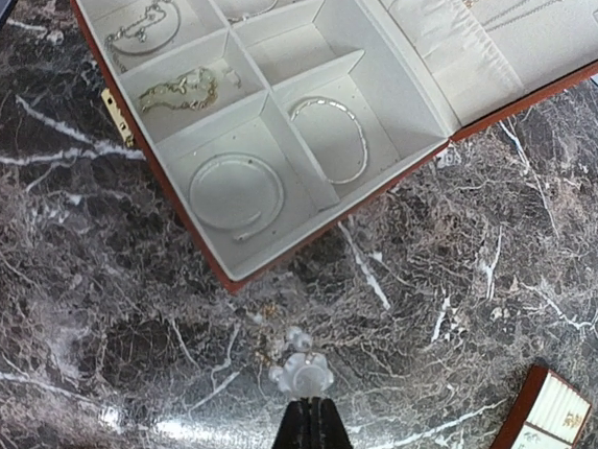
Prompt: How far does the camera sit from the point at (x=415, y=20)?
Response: About 204 mm from the camera.

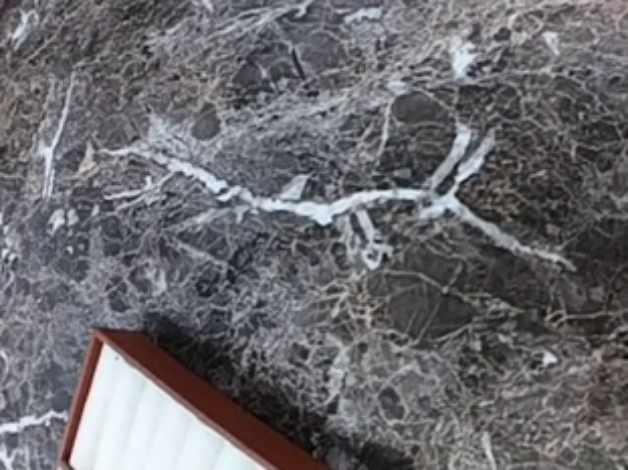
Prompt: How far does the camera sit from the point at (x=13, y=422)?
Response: About 337 mm from the camera.

